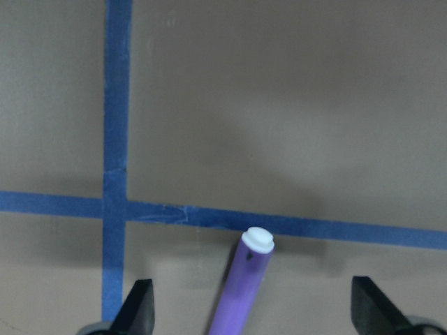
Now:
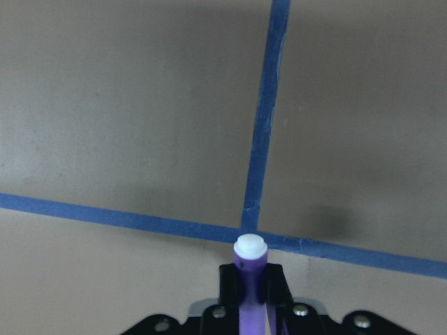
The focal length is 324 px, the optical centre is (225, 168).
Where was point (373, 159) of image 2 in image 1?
[274, 97]
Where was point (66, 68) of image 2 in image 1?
out of view
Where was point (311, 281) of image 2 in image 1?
[202, 256]
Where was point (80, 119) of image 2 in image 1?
out of view
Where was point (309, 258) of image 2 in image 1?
[198, 229]
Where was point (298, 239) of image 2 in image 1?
[182, 207]
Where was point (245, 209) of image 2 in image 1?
[106, 171]
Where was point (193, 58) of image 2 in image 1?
out of view
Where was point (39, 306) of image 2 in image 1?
out of view
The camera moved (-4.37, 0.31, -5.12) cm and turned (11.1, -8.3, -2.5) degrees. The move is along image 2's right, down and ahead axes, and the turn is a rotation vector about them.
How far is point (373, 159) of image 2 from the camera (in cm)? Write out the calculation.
In image 1: (274, 97)
Lens distortion: small
Without the rotation = (274, 97) rotated by (-11.1, 8.3, 2.5) degrees = (324, 163)
Shift in x = 324 - 373 = -49 px
Pixels from centre = 324 - 225 = 99 px
Depth = (focal length * move right - pixels from centre * move ahead) / shift = (324 * (-4.37) - 99 * (-5.12)) / (-49) = (-1415.88 - (-506.88)) / (-49) = -909 / (-49) = 18.6 cm
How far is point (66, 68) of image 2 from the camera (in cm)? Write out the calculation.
In image 1: out of view, so can't triangulate
Depth by eye ≈ 19.8 cm
